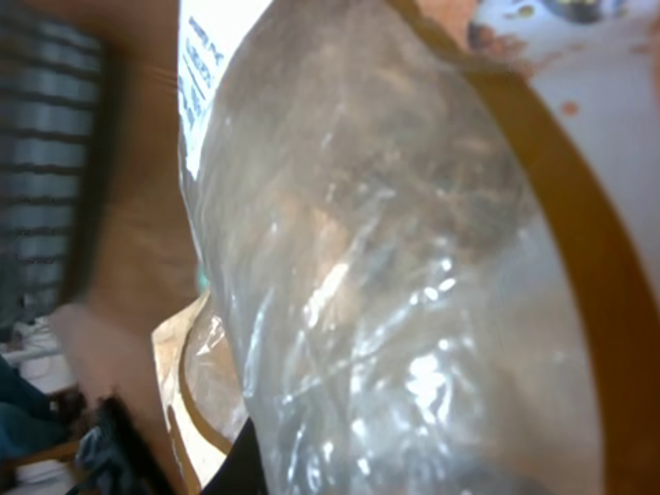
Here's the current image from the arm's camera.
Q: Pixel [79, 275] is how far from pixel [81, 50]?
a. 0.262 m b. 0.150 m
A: a. 0.262 m
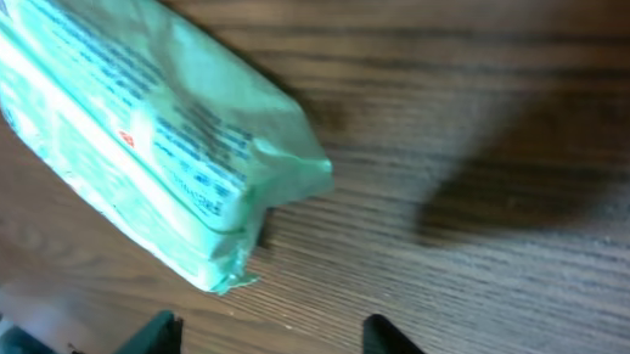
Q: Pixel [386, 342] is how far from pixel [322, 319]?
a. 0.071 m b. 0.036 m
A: a. 0.071 m
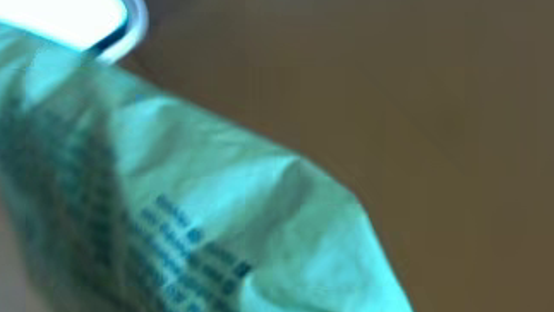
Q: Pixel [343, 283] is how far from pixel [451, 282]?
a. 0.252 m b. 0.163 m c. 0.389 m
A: c. 0.389 m
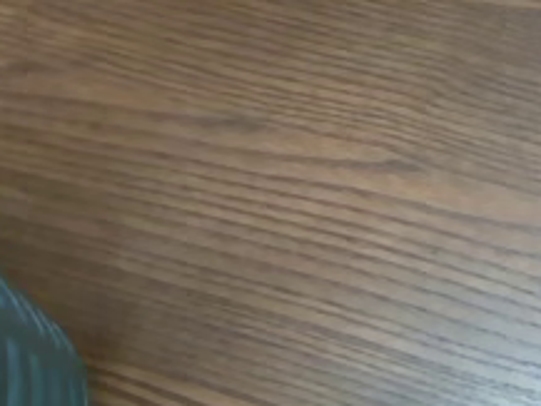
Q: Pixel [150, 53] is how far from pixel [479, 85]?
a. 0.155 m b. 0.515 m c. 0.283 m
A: a. 0.155 m
